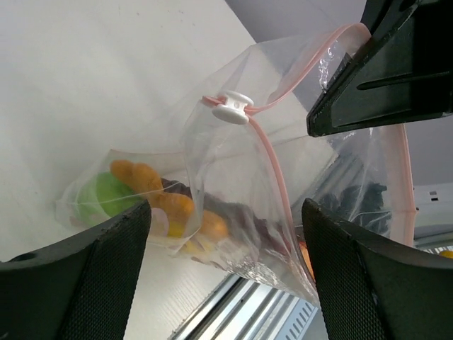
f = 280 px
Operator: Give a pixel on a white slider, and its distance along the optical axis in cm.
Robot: x=232, y=108, 13.6 cm
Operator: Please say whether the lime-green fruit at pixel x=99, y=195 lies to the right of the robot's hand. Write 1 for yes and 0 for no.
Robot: 0
